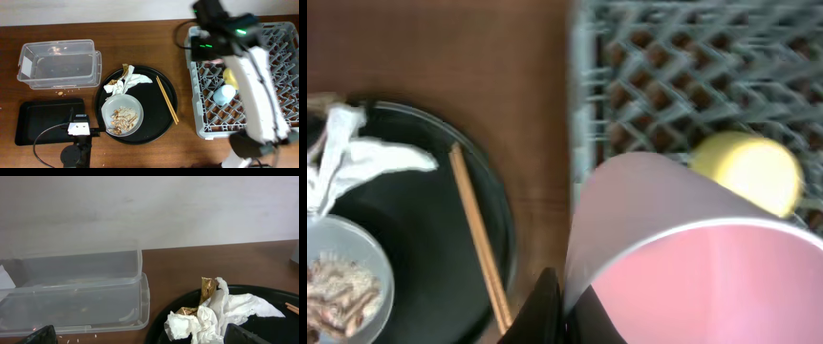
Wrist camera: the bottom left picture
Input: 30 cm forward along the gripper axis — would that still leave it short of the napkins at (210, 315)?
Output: No
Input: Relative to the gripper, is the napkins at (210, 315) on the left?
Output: No
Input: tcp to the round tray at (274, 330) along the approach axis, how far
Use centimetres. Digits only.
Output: 14.2
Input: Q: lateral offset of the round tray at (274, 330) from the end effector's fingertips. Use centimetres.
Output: 22.1 to the right
